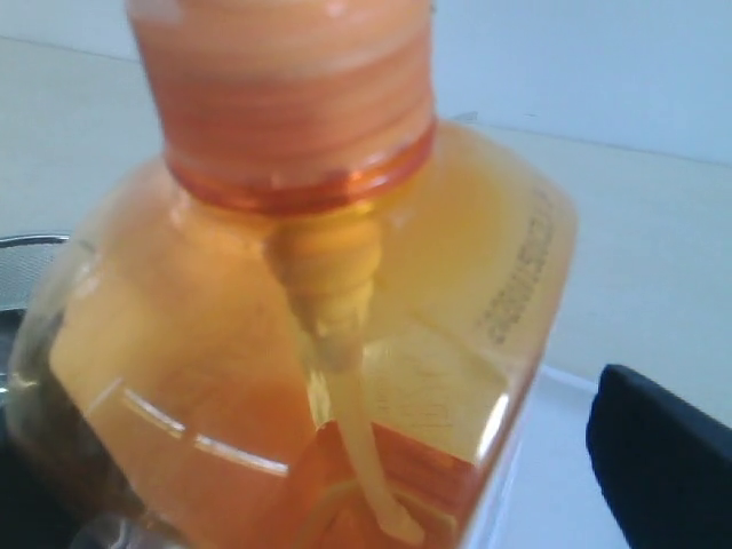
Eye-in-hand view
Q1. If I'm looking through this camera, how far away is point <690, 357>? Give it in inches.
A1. 12.4 in

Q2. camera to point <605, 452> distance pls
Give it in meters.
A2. 0.092 m

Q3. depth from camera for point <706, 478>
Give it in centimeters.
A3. 7.6 cm

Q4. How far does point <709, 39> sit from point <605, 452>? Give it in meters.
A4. 0.400 m

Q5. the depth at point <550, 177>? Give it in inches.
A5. 17.8 in

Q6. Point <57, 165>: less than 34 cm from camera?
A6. no

